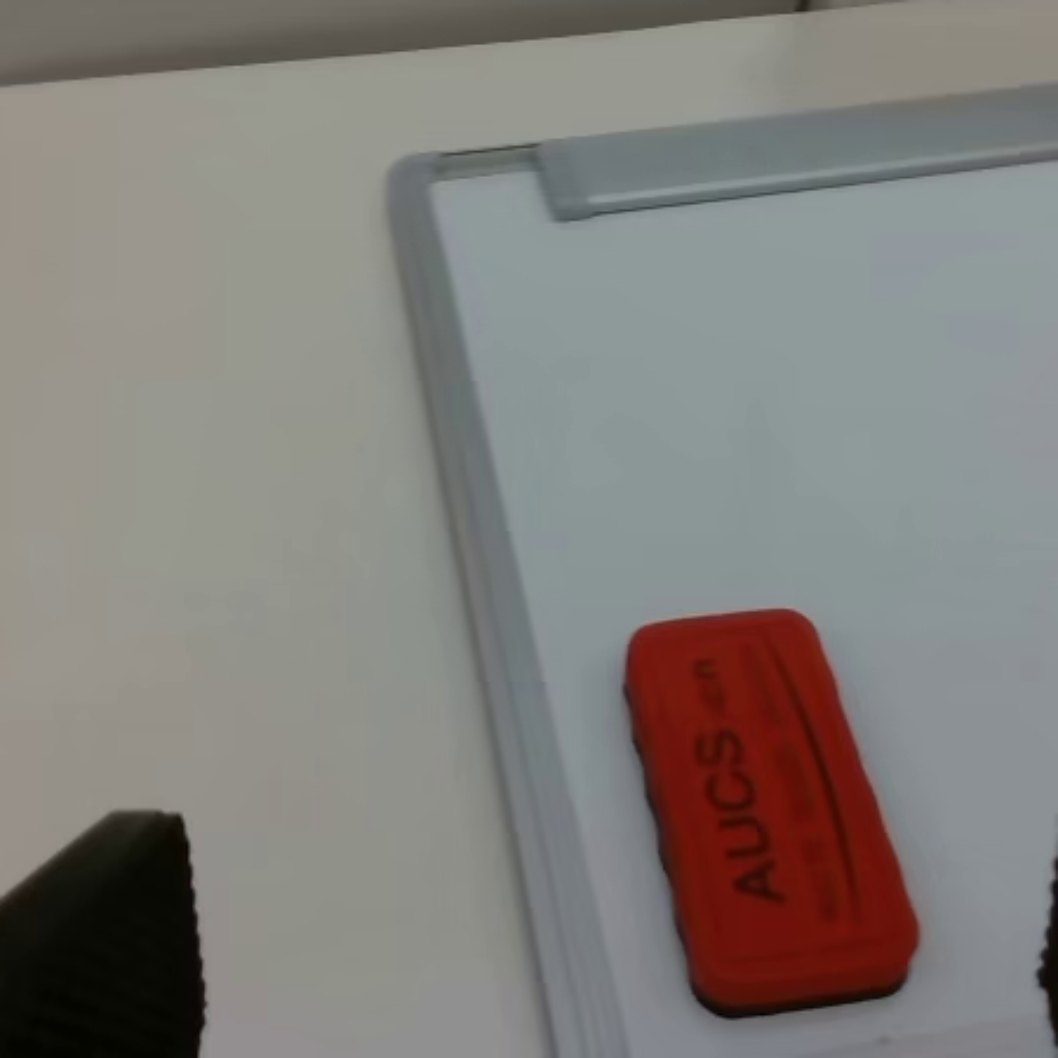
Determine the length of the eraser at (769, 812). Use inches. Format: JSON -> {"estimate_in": 4.4}
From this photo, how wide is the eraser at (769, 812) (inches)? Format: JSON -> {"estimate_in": 2.3}
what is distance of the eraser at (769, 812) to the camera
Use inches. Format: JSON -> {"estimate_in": 14.9}
